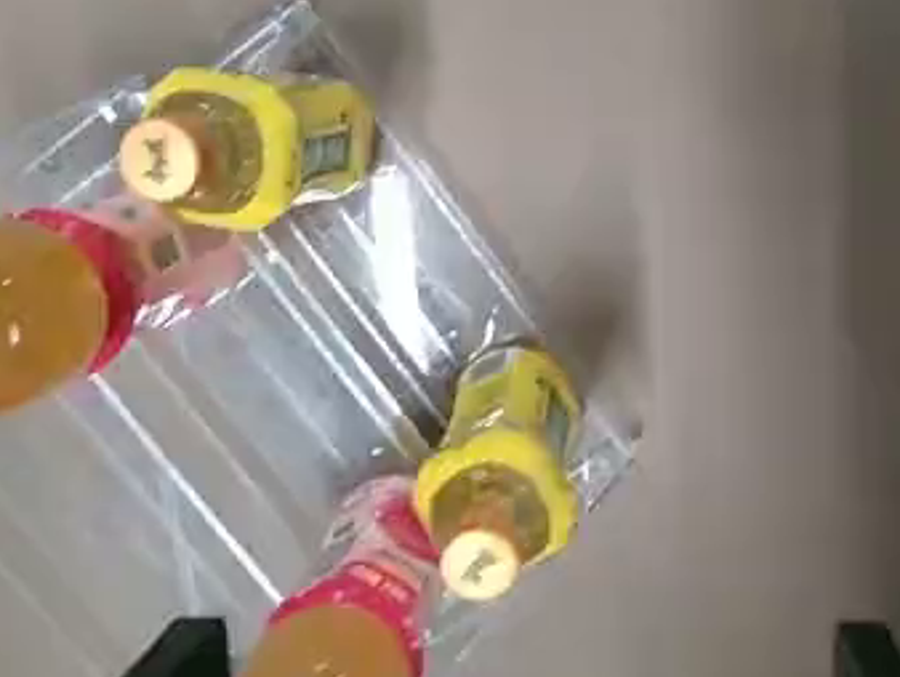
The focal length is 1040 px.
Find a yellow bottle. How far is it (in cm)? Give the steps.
Position in the image: (225, 147)
Opposite edges: (239, 226), (252, 75)
Size in the image = √((252 - 239)² + (226 - 75)²) = 152 px
Physical size ≈ 5.9 cm
Distance from the camera = focal length · physical size / size in the image = 1040 · 5.9 / 152 = 40.4 cm
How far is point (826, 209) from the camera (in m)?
0.58
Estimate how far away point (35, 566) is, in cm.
62.5
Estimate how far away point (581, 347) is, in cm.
59.3
